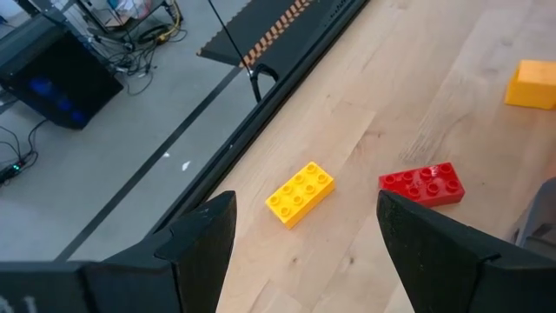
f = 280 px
Lining up the fingers on the yellow-orange block at (532, 87) means moving them 225 millimeters to the right and 30 millimeters up.
The along-axis distance from the fingertips to the yellow-orange block at (532, 87) works out to 173 millimeters.
I need to move sideways to line up with the red block at (429, 185), and the move is 118 millimeters to the right.
